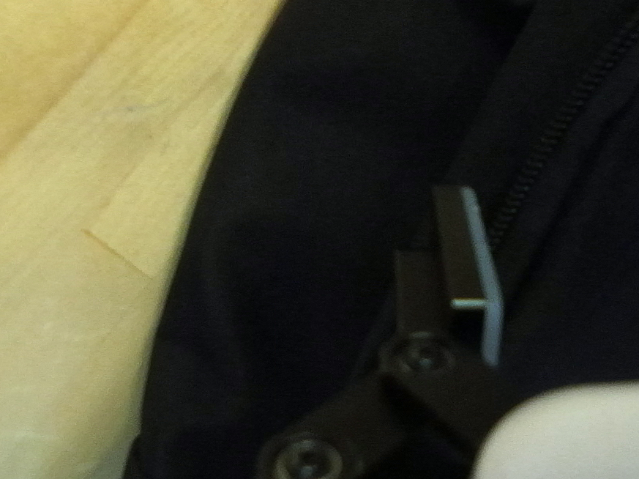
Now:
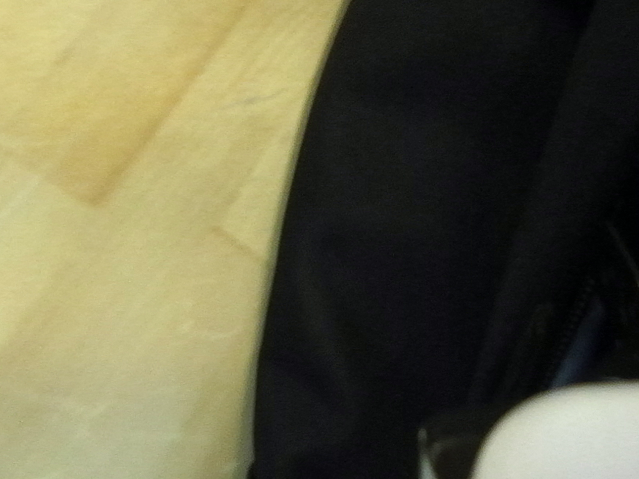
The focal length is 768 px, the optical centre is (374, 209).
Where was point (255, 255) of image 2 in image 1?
[125, 259]
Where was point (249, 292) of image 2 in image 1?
[117, 296]
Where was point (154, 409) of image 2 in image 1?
[8, 407]
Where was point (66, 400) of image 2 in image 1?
out of view
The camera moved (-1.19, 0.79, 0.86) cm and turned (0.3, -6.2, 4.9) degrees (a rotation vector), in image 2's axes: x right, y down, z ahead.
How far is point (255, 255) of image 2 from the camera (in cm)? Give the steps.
In image 1: (125, 259)
Lens distortion: small
Corrected for the turn = (125, 259) rotated by (-0.3, 6.2, -4.9) degrees = (219, 279)
Disparity in x = 219 - 255 = -36 px
Pixels from centre = 219 - 374 = -155 px
Depth = (focal length × move right - pixels from centre × move ahead) / disparity = (768 × (-1.19) - (-155) × 0.86) / (-36) = (-913.92 - (-133.3)) / (-36) = -780.62 / (-36) = 21.7 cm
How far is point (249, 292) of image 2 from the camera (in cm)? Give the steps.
In image 1: (117, 296)
Lens distortion: small
Corrected for the turn = (117, 296) rotated by (-0.3, 6.2, -4.9) degrees = (214, 315)
Disparity in x = 214 - 249 = -35 px
Pixels from centre = 214 - 374 = -160 px
Depth = (focal length × move right - pixels from centre × move ahead) / disparity = (768 × (-1.19) - (-160) × 0.86) / (-35) = (-913.92 - (-137.6)) / (-35) = -776.32 / (-35) = 22.2 cm
